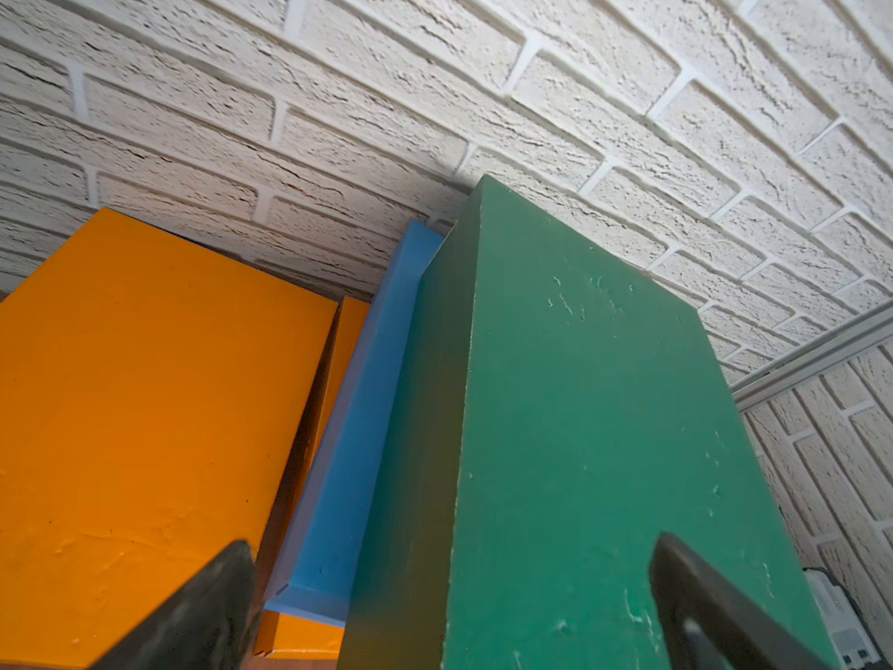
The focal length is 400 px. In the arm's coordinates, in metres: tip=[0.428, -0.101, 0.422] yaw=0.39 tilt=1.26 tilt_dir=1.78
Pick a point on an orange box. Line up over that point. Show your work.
Orange box: at (90, 440)
Going straight down, the gripper lands at: (376, 596)
Offset right in the image ≈ -0.160 m
Offset up in the image ≈ 0.119 m
Image right, in the arm's axes = (cos(yaw), sin(yaw)) = (cos(0.39), sin(0.39)) = (0.925, 0.380)
Image up, in the arm's axes = (-sin(yaw), cos(yaw)) = (-0.380, 0.925)
Move = offset right × image right + offset up × image up = -0.160 × (0.925, 0.380) + 0.119 × (-0.380, 0.925) = (-0.193, 0.049) m
New position = tip + move = (0.428, -0.101) + (-0.193, 0.049) = (0.235, -0.052) m
Length of the move = √((-0.193)² + 0.049²) = 0.199 m
Lined up before moving (within 0.02 m)? 0.199 ≥ 0.02, so no
